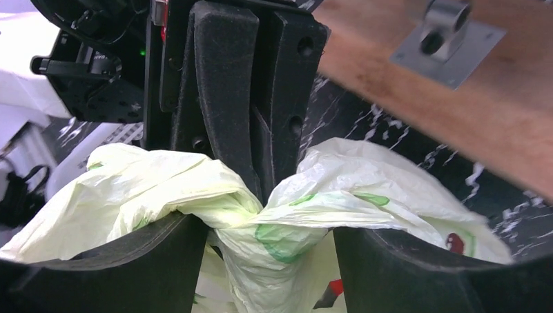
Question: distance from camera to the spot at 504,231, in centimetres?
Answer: 30.4 centimeters

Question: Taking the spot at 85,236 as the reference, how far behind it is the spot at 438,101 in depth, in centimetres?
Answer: 26.0 centimeters

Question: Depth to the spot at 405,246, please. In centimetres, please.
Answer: 8.2 centimeters

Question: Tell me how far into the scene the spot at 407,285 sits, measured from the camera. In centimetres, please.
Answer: 6.6 centimeters

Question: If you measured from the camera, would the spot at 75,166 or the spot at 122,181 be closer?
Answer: the spot at 122,181

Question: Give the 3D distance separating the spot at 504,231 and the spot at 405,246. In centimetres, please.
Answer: 30.2 centimeters

